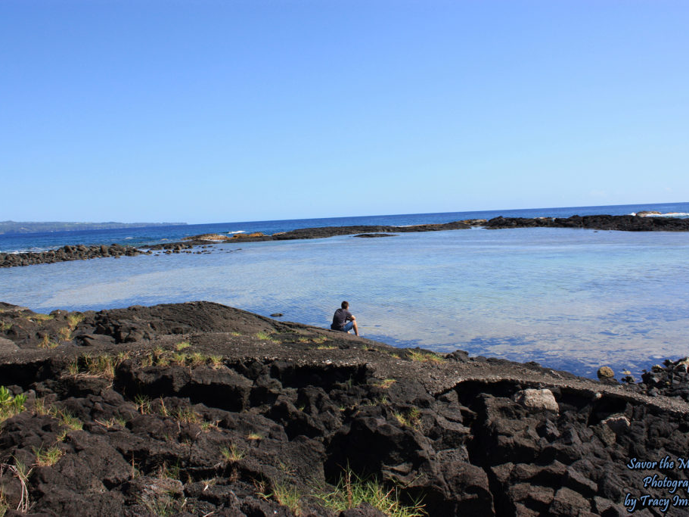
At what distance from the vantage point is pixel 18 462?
364cm

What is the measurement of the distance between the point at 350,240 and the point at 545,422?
48389 mm

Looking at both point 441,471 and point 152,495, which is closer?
point 152,495

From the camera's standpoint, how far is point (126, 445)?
4081 millimetres

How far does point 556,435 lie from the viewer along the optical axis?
4676mm

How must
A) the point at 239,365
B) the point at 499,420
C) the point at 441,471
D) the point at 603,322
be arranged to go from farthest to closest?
the point at 603,322 → the point at 239,365 → the point at 499,420 → the point at 441,471

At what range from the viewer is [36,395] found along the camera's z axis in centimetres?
555

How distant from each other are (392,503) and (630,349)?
7384mm

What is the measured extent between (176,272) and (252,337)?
20128 millimetres

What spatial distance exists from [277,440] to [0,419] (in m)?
2.45

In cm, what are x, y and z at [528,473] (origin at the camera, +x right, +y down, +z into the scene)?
(152, 177, 415)

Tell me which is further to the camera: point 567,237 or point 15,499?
point 567,237

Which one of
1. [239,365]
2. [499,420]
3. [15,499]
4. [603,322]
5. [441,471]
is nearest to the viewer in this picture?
[15,499]

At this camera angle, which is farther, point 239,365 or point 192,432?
point 239,365

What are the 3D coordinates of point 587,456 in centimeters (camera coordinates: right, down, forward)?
(211, 172, 437)

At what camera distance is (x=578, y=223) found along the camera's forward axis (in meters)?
61.4

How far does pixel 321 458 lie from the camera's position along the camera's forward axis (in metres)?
4.43

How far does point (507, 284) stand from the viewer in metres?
17.4

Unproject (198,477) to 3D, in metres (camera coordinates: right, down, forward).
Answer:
(-1.13, 1.69, 3.90)

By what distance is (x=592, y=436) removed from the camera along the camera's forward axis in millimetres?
4733

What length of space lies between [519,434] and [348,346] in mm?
3645

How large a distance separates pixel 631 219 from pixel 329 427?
6220cm

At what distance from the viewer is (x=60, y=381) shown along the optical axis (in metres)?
5.69
